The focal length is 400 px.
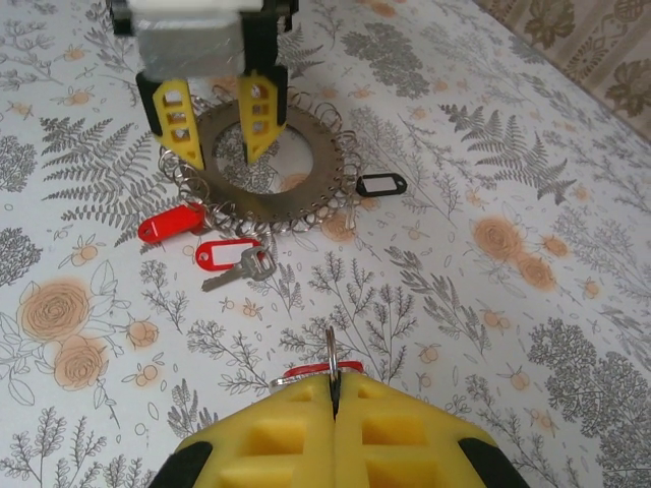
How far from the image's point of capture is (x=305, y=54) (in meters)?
0.424

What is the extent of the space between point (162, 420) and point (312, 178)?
209 mm

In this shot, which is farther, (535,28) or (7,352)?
(535,28)

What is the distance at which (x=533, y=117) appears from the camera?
0.441 m

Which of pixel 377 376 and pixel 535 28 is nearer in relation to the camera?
pixel 377 376

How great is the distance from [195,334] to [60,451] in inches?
3.67

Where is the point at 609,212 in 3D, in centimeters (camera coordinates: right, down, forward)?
(27.8, -3.0, 38.8)

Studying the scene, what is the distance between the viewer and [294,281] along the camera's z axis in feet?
0.961

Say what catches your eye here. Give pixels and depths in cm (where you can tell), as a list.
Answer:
- small black oval tag [381,184]: 35.2 cm
- keyring [305,193]

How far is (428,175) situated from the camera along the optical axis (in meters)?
0.368

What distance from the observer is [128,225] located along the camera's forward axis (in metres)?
0.291

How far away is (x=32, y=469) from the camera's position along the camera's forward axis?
0.695 feet

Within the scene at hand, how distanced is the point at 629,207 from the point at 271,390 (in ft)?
1.284

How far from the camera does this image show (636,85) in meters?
0.475

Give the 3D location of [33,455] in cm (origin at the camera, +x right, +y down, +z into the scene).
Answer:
(-16.1, 11.6, 21.5)

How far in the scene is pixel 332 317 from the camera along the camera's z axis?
0.932 feet

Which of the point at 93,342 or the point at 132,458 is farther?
the point at 93,342

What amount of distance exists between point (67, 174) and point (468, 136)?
36.3 centimetres
